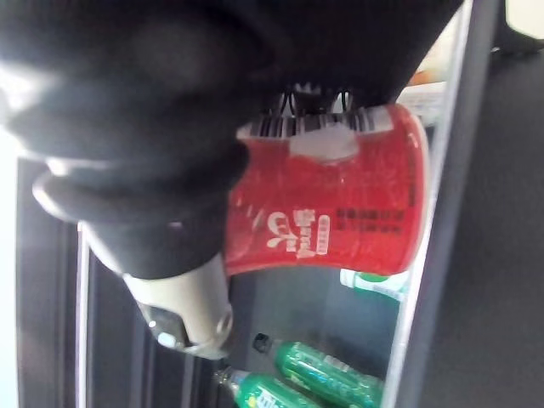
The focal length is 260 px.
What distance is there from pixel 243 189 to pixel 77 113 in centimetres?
4.5

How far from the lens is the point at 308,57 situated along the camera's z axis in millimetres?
61

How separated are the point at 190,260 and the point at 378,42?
0.069 m

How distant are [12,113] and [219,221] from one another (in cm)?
4.2

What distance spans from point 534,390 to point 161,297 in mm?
422

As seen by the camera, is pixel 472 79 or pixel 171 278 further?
pixel 472 79

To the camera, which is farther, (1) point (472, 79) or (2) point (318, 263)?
(1) point (472, 79)

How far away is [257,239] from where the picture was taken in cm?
8.0

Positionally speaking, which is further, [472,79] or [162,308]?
[472,79]

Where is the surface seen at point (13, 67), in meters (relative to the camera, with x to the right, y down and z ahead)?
(-0.037, -0.021, 0.036)

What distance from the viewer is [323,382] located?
0.332m

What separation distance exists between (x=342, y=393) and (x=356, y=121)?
0.352 m

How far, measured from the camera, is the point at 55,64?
3.6cm

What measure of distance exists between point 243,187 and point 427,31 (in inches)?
2.34

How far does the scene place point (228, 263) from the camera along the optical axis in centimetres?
7.9

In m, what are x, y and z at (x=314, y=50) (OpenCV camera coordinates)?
(0.011, -0.038, 0.059)

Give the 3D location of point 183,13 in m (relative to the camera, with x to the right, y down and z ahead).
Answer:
(-0.012, -0.030, 0.038)

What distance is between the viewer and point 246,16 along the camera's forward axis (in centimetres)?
4.6

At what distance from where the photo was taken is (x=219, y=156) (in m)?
0.055

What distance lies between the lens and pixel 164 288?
0.215 feet

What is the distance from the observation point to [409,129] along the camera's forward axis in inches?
2.98
